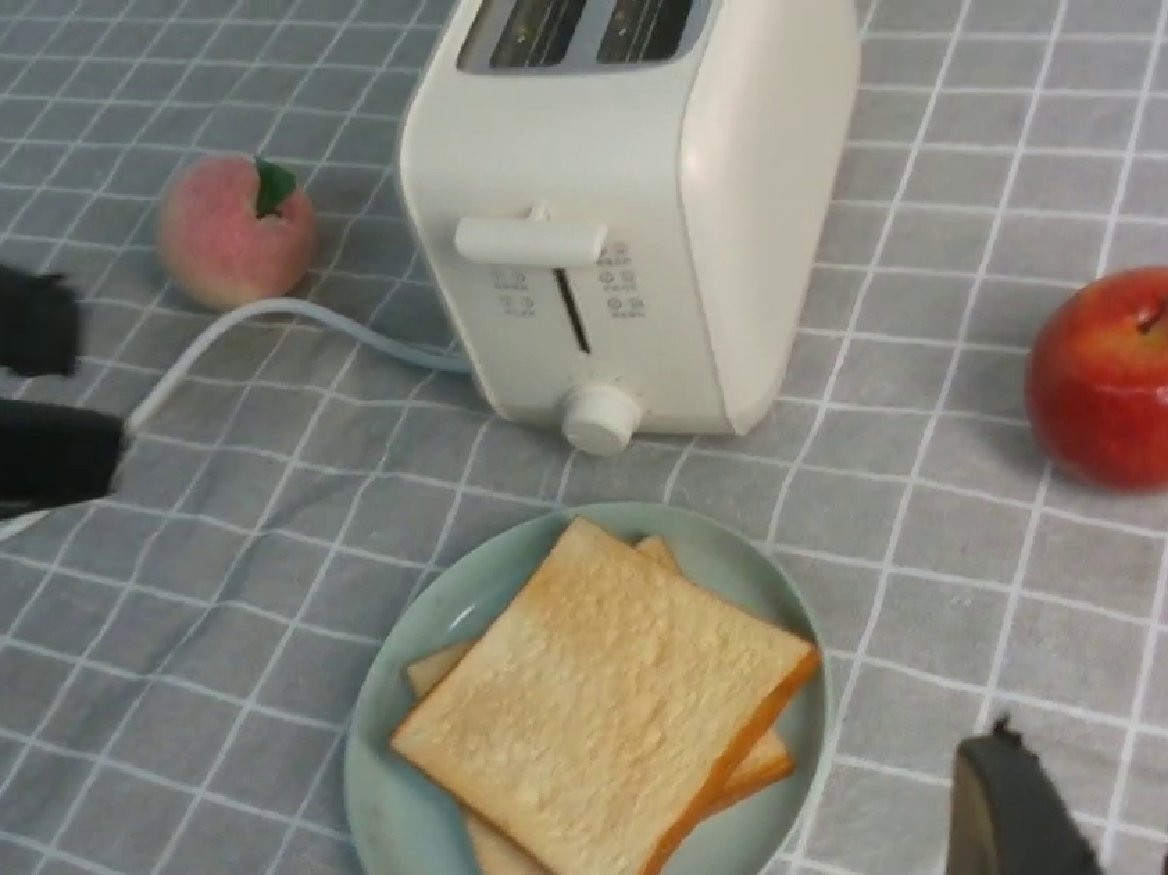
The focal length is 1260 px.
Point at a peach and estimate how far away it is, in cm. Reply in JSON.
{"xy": [235, 228], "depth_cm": 62.4}
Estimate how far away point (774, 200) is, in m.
0.48
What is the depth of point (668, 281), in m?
0.45
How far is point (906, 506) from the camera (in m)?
0.50
